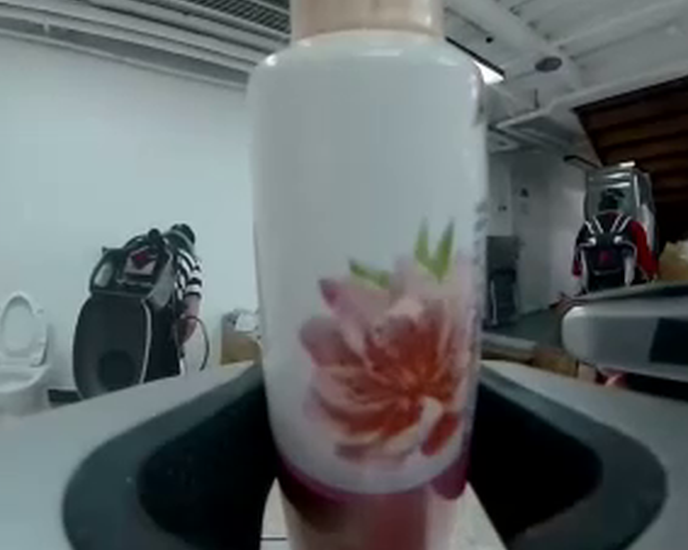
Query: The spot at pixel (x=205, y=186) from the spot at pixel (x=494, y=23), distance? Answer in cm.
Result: approx 254.7 cm
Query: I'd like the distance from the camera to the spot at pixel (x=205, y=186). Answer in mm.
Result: It's about 2795 mm away.
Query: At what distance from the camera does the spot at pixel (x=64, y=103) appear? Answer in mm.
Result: It's roughly 2149 mm from the lens.
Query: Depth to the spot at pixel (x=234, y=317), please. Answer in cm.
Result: Close to 267.5 cm.
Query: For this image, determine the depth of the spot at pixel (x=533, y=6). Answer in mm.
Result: Depth: 1968 mm.
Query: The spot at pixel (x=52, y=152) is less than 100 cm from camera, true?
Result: Nope.
